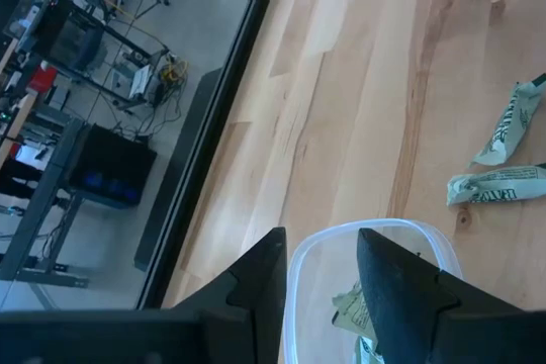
how far up or down should you move the gripper, in its own frame, to line up on the packet @ [349, 302]?
Answer:
5.5 centimeters down.
Left or right: which way must the jaws travel to line up with the packet @ [349, 302]?
Answer:
Right, I think.
Camera-to-packet @ [349, 302] range?
Answer:
16.3 centimeters, roughly.
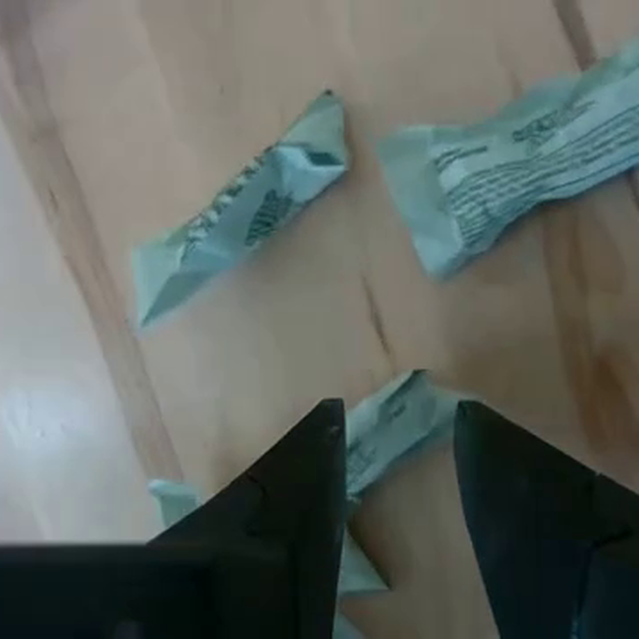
how far up or down should you move the gripper, in its own frame, to line up on the Stevia packet @ [377, 432]?
Answer:
0.6 centimeters down.
Camera-to-Stevia packet @ [377, 432] range?
Answer:
11.9 centimeters, roughly.
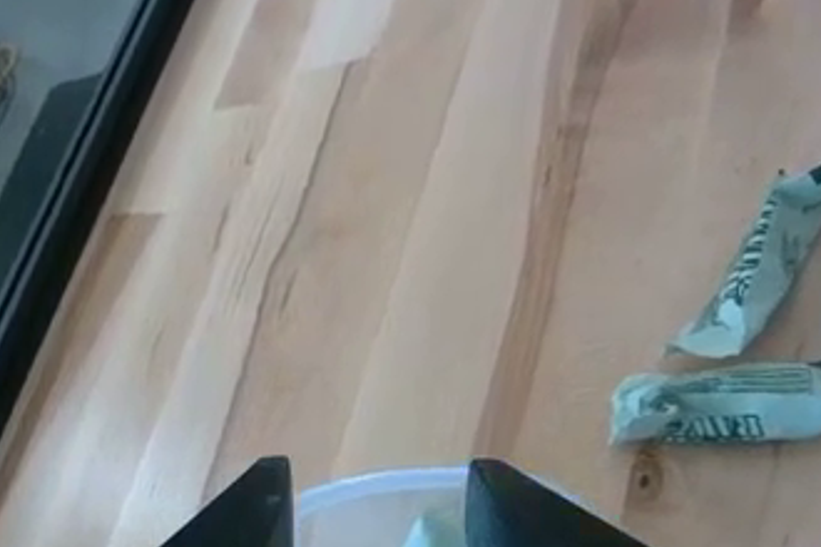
Camera-to-packets @ [740, 406] range?
Answer:
18.0 centimeters, roughly.
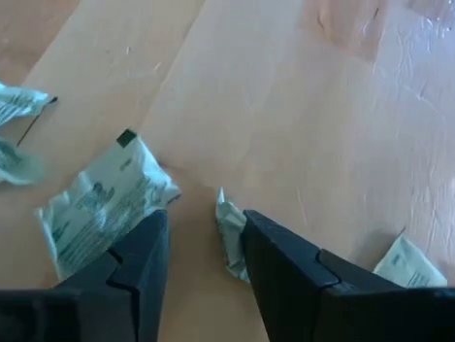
Camera-to-larger packet @ [101, 210] range?
Answer:
10.2 centimeters, roughly.
